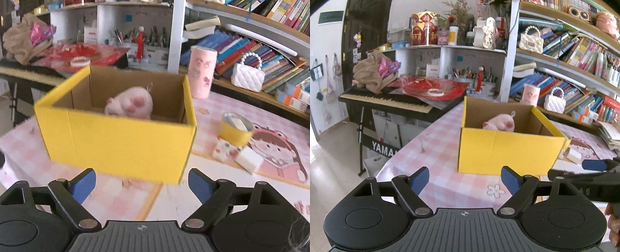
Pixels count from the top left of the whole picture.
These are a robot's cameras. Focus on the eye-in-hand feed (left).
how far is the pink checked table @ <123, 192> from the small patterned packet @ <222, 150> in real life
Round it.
22 centimeters

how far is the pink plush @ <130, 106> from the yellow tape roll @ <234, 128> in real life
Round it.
24 centimeters

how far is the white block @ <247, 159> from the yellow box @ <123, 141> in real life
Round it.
25 centimeters

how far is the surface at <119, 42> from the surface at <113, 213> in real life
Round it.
85 centimeters

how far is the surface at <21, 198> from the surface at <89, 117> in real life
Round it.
17 centimeters

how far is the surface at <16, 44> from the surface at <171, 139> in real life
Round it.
112 centimeters

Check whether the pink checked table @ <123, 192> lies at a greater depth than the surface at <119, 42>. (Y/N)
N

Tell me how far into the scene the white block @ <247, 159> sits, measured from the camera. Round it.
33 centimeters

